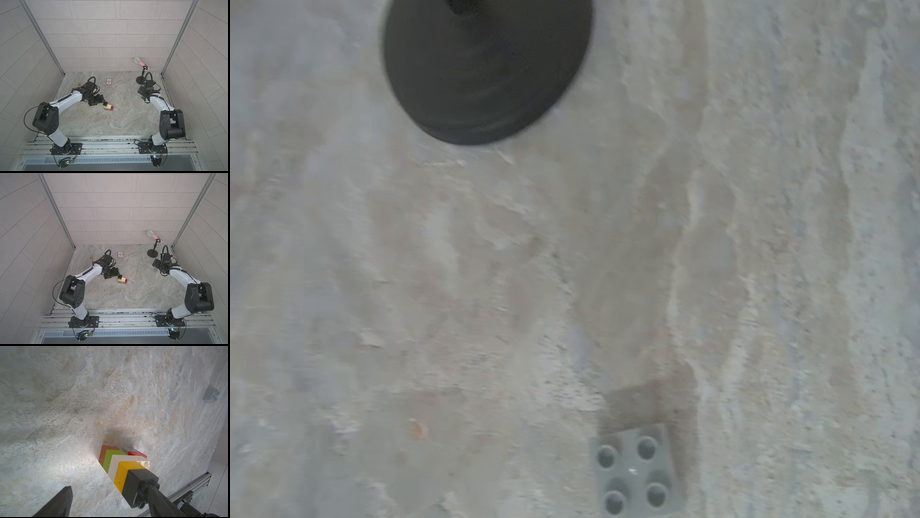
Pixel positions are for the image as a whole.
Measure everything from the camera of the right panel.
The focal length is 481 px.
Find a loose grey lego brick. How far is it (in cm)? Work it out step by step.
Pixel: (636, 481)
Edge pixels: (596, 481), (675, 465)
Apparent size = sqrt((675 - 596)^2 + (481 - 465)^2) = 81 px
Physical size: about 3.2 cm
Distance = focal length * physical size / apparent size = 481 * 3.2 / 81 = 19.0 cm
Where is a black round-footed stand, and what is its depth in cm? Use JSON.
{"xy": [487, 30], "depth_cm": 25.0}
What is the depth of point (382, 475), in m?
0.23
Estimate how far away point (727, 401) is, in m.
0.20
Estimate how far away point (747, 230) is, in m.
0.21
